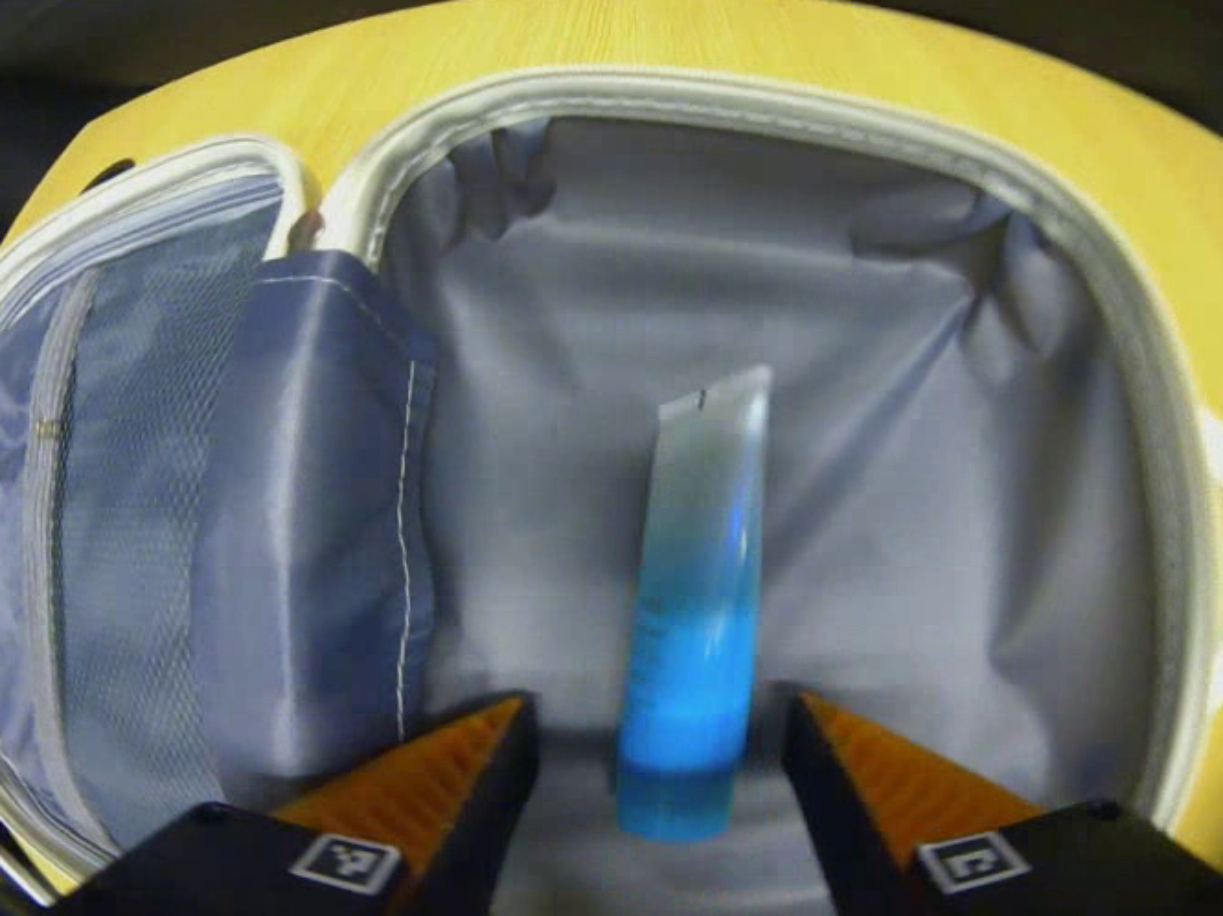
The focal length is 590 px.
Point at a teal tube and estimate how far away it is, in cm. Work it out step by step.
Pixel: (686, 663)
Endpoints: (637, 594), (756, 608)
Size in the image = √((756 − 637)² + (608 − 594)²) = 120 px
Real size ≈ 2.7 cm
Distance from the camera = focal length × real size ÷ size in the image = 590 × 2.7 ÷ 120 = 13.3 cm
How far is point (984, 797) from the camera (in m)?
0.084
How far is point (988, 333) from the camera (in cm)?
16.9
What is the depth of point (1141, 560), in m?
0.123
